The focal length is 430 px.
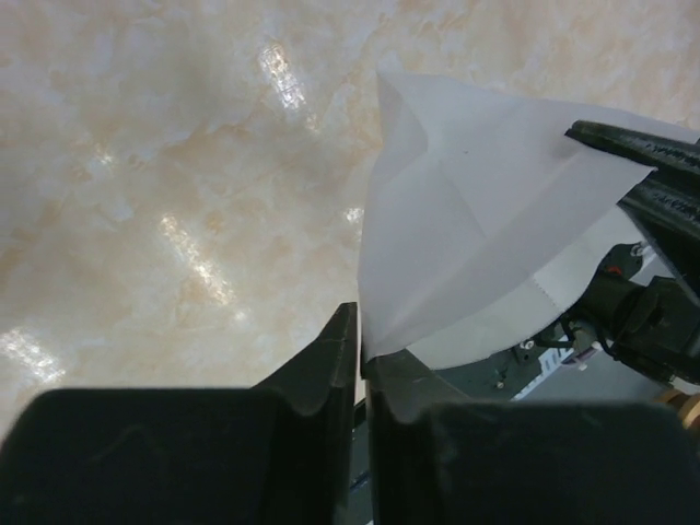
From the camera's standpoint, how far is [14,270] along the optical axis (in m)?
0.239

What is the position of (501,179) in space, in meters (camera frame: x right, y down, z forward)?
(0.038, -0.021, 0.110)

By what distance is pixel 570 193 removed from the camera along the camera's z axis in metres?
0.100

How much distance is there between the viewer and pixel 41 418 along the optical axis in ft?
0.109

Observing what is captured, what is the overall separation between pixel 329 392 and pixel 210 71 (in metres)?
0.234

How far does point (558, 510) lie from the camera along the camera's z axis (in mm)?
29

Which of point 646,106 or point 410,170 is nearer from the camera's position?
point 410,170

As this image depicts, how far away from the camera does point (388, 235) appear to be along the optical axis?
118 millimetres

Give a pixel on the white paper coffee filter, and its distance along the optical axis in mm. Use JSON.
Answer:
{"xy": [481, 219], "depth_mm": 108}

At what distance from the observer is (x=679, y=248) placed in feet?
0.395

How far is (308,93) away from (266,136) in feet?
0.131

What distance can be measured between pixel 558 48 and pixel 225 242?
31.6 centimetres

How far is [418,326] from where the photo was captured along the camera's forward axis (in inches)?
4.04

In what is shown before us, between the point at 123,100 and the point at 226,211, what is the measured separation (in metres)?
0.085

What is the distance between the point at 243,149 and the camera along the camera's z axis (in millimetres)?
273

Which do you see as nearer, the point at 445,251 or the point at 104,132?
the point at 445,251

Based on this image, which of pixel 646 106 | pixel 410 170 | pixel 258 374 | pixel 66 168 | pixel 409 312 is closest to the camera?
pixel 409 312

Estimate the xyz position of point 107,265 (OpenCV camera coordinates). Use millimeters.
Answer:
(-152, 1, 259)
